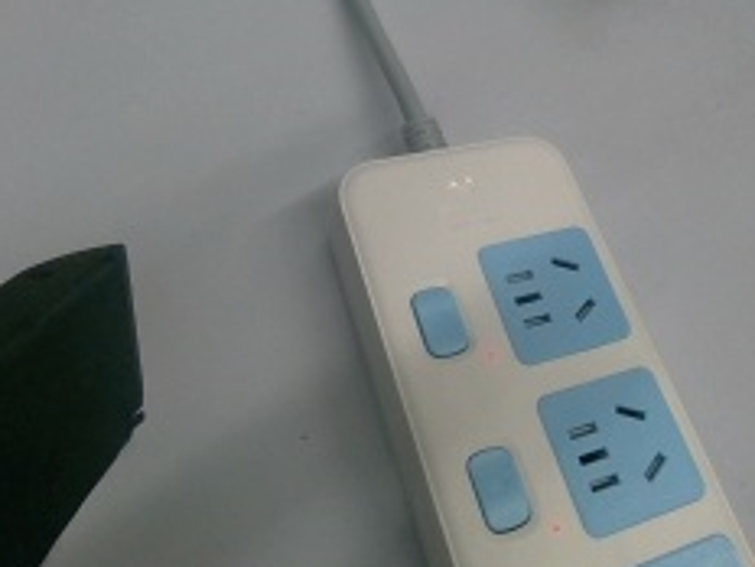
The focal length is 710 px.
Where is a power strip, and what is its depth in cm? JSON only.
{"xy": [571, 513], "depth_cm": 16.1}
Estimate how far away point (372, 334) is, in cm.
18.0
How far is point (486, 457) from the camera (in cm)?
16.3
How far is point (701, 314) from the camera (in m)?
0.228
